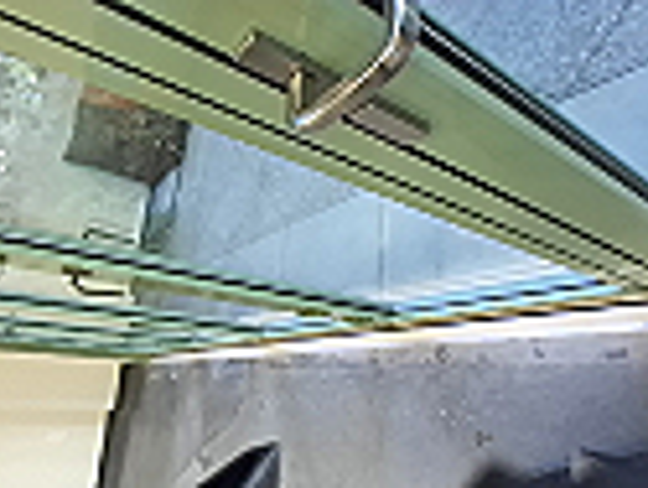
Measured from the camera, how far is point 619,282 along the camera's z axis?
936 mm

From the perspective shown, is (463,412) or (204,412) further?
(204,412)

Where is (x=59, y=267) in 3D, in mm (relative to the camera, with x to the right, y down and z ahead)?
(-600, 53, 1122)

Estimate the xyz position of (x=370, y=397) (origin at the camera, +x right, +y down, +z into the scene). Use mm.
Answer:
(177, 576, 1754)

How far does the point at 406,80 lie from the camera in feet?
1.304

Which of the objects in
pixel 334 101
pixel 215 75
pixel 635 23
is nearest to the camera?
pixel 334 101

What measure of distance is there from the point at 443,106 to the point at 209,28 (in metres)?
0.211

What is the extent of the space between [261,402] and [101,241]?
1.519 metres

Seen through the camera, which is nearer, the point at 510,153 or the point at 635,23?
the point at 510,153

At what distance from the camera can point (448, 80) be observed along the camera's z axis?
1.316ft

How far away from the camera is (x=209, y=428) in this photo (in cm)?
280.6

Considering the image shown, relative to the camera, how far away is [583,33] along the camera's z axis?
1030 mm

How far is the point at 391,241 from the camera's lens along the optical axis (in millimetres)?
1341

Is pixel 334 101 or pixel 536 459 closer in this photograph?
pixel 334 101

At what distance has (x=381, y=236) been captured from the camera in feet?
4.493

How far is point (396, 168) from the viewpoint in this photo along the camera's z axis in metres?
0.530

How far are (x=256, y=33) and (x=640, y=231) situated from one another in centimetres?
65.4

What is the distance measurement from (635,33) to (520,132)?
0.761 meters

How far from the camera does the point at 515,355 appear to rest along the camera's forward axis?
1.304m

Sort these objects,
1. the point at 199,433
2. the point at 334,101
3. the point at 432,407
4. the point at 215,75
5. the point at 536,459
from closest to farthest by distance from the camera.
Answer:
the point at 334,101
the point at 215,75
the point at 536,459
the point at 432,407
the point at 199,433

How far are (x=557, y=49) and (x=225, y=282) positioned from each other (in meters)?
1.026

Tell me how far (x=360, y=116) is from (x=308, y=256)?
1105 mm

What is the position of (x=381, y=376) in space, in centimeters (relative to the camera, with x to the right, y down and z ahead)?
(21.4, 49.4, 173.6)
